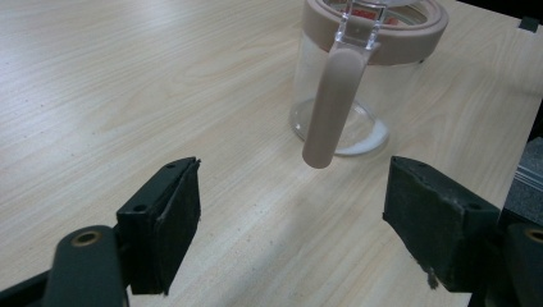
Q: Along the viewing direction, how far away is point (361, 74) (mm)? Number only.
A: 125
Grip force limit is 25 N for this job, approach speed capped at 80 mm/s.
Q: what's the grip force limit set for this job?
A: The grip force limit is 25 N.
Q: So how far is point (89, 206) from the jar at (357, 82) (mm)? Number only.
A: 164
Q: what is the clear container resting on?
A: It's on the light wood-grain tabletop.
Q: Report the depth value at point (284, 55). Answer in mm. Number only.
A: 292
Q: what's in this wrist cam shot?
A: Two dark gripper fingers are open in front of a clear container with a pinkish-beige rim and handle on a light wood-look table.
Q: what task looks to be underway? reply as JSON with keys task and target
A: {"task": "reaching to grasp", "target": "handle of the clear container"}
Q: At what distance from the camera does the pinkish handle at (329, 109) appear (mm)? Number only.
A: 136
